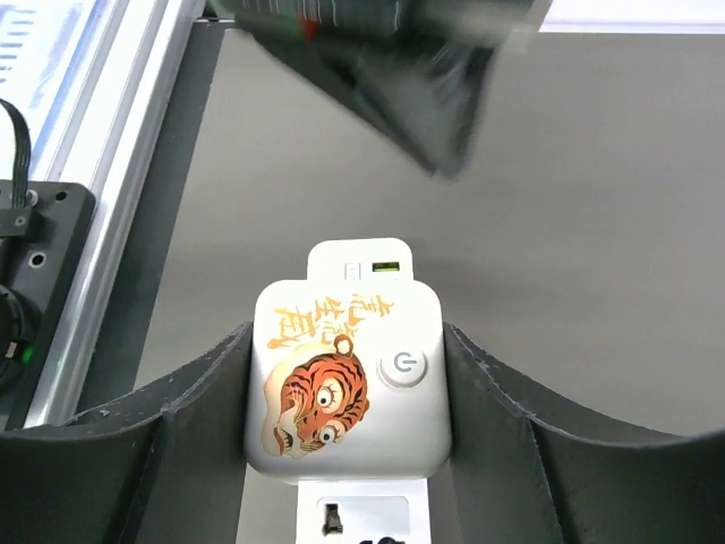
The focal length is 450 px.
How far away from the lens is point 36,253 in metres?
0.240

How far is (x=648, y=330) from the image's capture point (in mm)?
218

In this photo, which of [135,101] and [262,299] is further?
[135,101]

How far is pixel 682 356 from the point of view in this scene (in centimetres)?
21.3

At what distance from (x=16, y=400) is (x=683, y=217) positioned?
0.357 meters

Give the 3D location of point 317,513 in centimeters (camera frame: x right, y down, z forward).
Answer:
(-1.7, 9.1, 16.8)

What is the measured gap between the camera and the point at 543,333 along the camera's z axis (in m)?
0.220

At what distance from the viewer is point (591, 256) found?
0.768 feet

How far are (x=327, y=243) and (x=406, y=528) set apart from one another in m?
0.123

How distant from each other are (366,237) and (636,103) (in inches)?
7.42

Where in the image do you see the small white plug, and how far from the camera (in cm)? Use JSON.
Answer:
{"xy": [360, 264], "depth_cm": 20.4}

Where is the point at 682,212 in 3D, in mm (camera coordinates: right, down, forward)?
(176, -35, 241)

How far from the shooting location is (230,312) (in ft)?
0.765

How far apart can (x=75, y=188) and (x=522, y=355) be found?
264mm

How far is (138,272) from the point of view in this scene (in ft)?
0.866

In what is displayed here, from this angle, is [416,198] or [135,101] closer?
[416,198]

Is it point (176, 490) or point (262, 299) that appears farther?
point (262, 299)

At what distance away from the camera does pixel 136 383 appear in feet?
0.728

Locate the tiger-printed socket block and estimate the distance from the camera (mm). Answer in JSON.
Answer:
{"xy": [341, 397], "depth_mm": 121}
